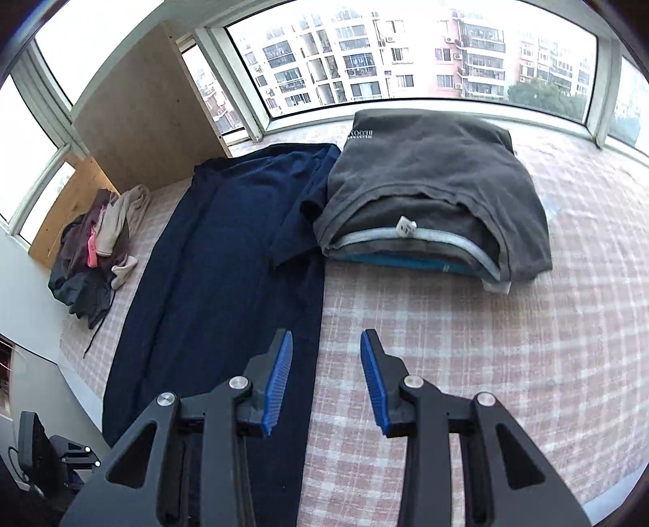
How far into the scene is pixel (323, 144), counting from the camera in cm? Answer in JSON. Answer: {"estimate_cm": 45.3}
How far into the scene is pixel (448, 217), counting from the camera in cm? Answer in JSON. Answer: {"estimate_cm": 22.4}
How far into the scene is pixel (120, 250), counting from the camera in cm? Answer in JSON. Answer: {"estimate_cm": 46.5}
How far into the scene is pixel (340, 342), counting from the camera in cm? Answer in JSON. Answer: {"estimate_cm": 26.7}
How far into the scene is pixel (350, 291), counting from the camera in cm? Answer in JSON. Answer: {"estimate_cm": 29.2}
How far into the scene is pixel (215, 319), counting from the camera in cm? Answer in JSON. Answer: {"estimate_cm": 32.7}
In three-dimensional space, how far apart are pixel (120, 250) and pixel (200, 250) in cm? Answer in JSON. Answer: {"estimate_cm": 29.7}
